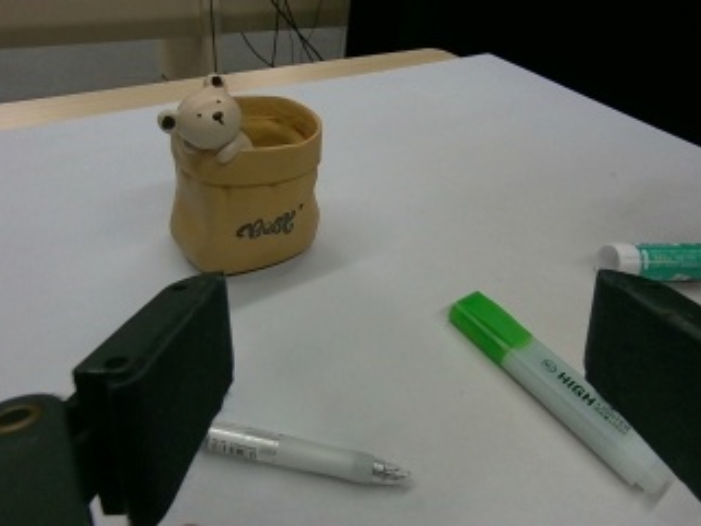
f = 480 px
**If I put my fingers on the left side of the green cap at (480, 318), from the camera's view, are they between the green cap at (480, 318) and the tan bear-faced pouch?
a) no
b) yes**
b) yes

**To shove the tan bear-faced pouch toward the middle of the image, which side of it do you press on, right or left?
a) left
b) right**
a) left

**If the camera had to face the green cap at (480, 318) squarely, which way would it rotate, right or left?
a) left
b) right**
b) right

